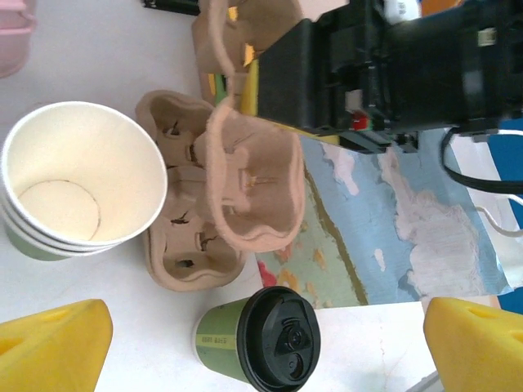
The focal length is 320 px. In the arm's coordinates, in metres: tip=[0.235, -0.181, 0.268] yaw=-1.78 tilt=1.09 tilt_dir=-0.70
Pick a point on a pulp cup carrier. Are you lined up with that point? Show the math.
Pulp cup carrier: at (255, 175)
Going straight down, the gripper lands at: (63, 338)
Gap right in the picture ≈ 0.085 m
Gap up in the picture ≈ 0.124 m
Picture right, in the arm's axes = (cos(yaw), sin(yaw)) = (cos(-1.78), sin(-1.78)) = (-0.208, -0.978)
Picture up, in the arm's axes = (-sin(yaw), cos(yaw)) = (0.978, -0.208)
Move = gap right · picture right + gap up · picture up = 0.085 · (-0.208, -0.978) + 0.124 · (0.978, -0.208) = (0.104, -0.109) m
Target = tip + move = (0.235, -0.181) + (0.104, -0.109) = (0.339, -0.290) m
Distance to move = √(0.104² + (-0.109)²) = 0.151 m
Lined up (within 0.02 m)? 0.151 ≥ 0.02, so no
